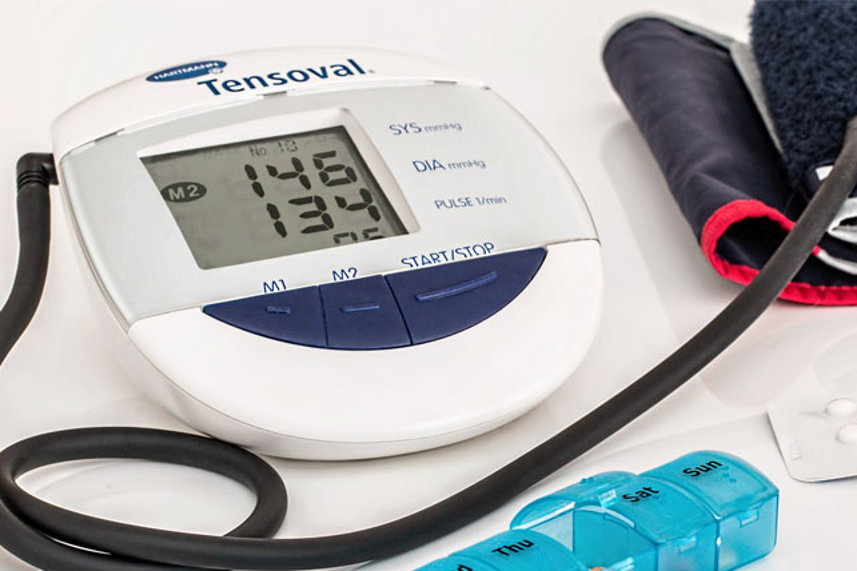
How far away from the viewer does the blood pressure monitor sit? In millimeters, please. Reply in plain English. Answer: The range from the camera to the blood pressure monitor is 639 mm.
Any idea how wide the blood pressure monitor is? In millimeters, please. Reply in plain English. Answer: The real-world width of the blood pressure monitor is close to 160 mm.
